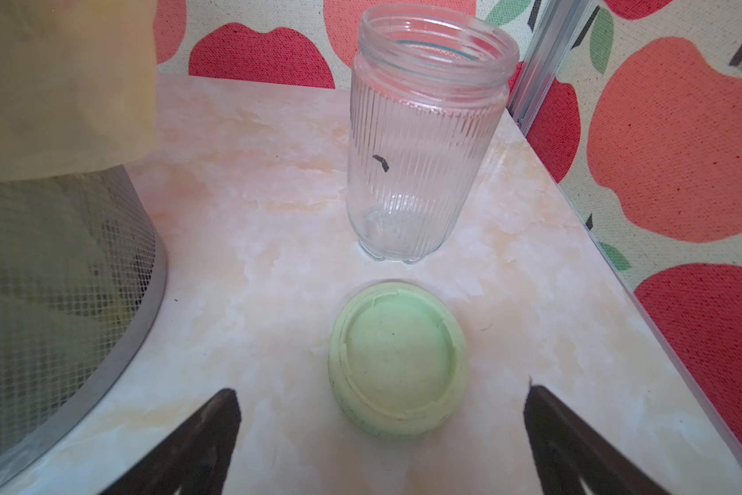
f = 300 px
> What's the straight-line gap from fingertip to the tall jar seen at (410,119) in inches?
approx 4.3 in
